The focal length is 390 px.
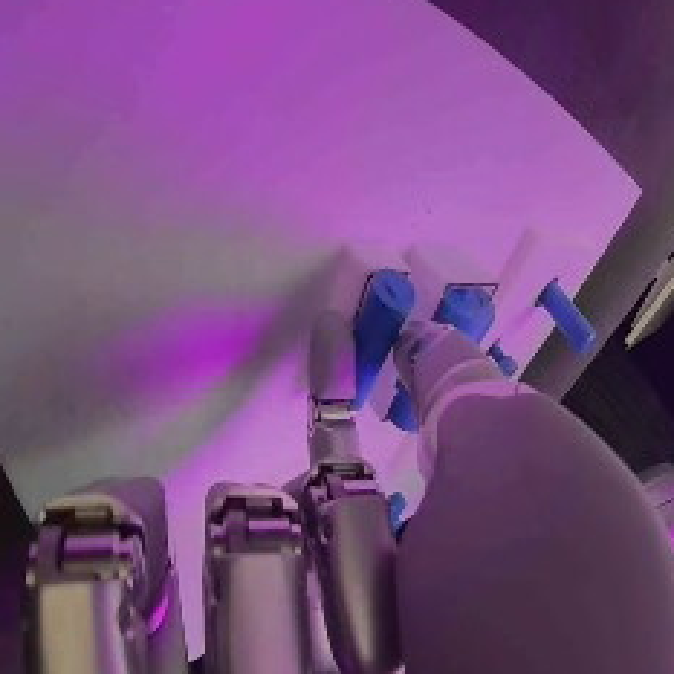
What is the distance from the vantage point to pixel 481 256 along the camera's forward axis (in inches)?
7.16

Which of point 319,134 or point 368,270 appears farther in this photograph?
point 368,270

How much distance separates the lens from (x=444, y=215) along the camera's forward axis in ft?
0.490

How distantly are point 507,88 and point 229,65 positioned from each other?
0.324 feet

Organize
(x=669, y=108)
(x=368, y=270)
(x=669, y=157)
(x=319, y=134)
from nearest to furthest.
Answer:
(x=319, y=134) < (x=368, y=270) < (x=669, y=108) < (x=669, y=157)

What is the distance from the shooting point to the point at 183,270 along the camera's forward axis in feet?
0.333

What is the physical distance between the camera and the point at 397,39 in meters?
0.097

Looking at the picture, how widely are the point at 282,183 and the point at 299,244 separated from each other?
1.9 centimetres

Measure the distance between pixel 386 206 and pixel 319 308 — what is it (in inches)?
1.45

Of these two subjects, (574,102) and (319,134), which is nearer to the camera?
(319,134)

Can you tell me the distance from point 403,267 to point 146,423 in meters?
0.097

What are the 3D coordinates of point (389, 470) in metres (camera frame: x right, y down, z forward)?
(0.039, 0.081, 0.286)

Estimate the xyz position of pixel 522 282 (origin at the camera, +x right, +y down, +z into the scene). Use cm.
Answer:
(10.6, -2.9, 21.1)

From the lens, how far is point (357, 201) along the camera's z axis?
123mm

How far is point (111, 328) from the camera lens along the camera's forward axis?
0.096 m

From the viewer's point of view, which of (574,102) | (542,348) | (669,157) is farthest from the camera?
(542,348)

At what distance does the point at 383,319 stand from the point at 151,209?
0.235 feet

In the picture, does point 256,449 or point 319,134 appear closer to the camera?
point 319,134

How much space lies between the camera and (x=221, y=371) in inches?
5.14

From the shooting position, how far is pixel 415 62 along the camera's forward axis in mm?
104

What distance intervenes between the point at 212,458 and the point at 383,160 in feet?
0.363

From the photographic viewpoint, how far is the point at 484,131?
134 millimetres

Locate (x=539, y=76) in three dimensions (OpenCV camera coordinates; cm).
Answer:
(7.4, -8.7, 13.1)
